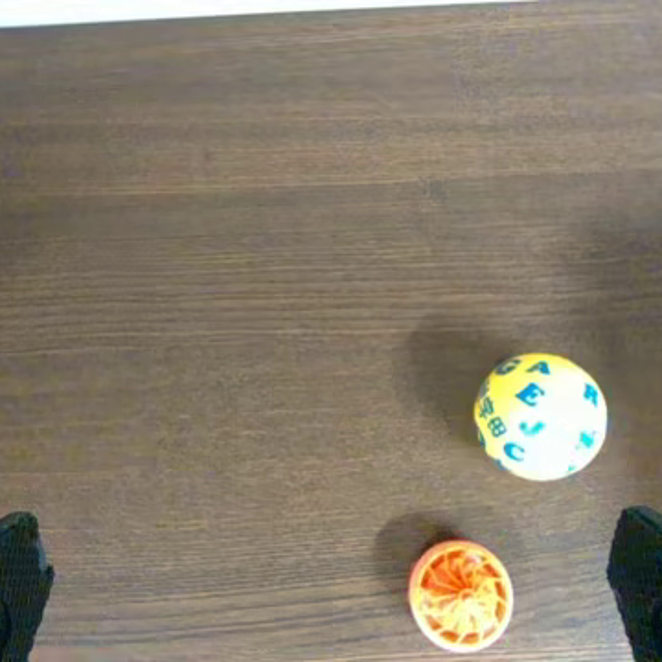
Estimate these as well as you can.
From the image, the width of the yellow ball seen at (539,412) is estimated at 64mm.
